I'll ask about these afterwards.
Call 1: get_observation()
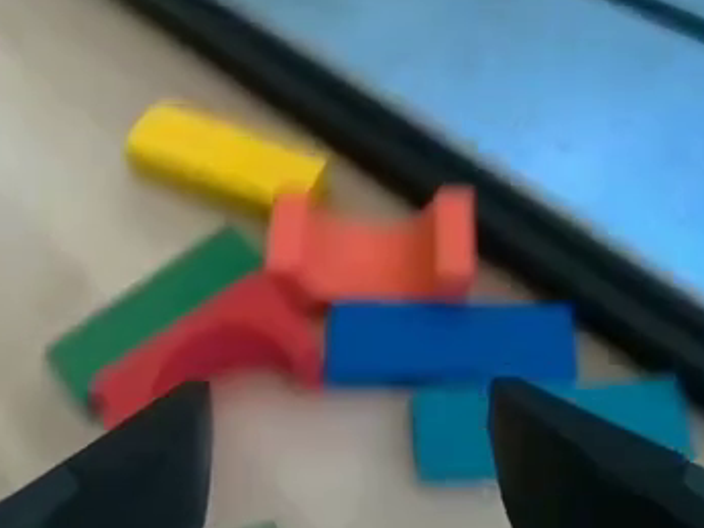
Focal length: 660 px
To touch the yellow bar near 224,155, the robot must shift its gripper 3.3 centimetres to the left, 2.5 centimetres up and 14.9 centimetres forward.
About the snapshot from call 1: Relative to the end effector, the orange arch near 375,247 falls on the right.
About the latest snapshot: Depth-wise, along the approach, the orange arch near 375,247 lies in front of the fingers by 11.3 centimetres.
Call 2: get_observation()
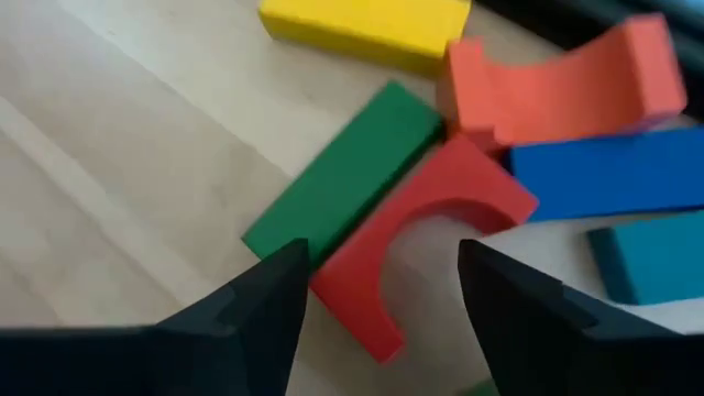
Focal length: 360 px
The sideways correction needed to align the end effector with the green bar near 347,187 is 1.3 centimetres to the left.
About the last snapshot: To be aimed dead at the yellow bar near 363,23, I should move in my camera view up.
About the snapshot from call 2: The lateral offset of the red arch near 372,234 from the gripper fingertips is 0.5 centimetres to the left.
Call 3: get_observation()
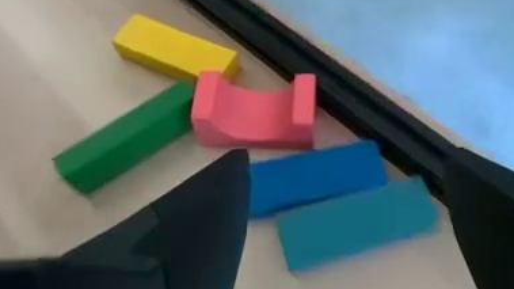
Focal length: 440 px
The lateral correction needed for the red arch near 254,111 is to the left.
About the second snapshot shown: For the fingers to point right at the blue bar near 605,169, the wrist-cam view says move up.
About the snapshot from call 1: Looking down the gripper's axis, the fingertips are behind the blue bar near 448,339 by 8.7 centimetres.
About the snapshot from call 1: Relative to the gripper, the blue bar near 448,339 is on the right.
